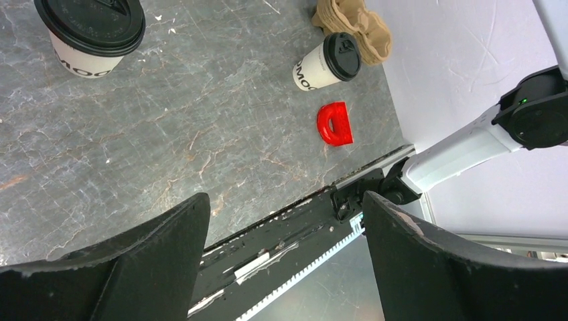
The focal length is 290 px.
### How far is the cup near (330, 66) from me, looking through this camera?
50.5 cm.

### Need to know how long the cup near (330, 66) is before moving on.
13.2 cm.

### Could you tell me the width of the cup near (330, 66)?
7.3 cm.

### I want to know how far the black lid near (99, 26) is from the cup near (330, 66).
34.6 cm.

